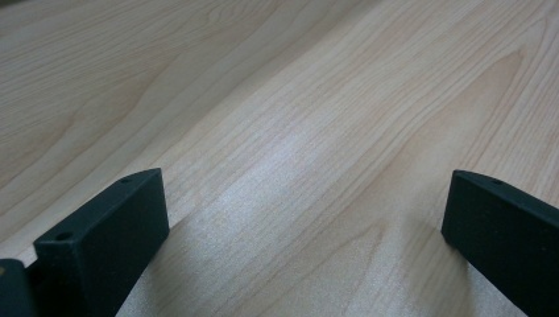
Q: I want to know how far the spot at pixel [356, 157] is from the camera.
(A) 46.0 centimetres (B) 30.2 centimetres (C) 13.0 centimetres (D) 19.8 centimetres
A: C
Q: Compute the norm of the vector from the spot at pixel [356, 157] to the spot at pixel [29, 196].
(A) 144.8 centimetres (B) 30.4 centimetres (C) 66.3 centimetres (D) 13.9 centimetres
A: D
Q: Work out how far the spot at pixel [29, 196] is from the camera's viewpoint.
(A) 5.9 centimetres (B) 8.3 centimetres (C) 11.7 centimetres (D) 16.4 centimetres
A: C
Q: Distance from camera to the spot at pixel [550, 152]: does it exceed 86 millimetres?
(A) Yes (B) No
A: A
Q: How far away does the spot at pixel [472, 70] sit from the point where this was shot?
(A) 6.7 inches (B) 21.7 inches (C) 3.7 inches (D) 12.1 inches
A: A
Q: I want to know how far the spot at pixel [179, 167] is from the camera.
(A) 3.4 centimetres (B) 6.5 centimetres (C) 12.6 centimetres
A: C
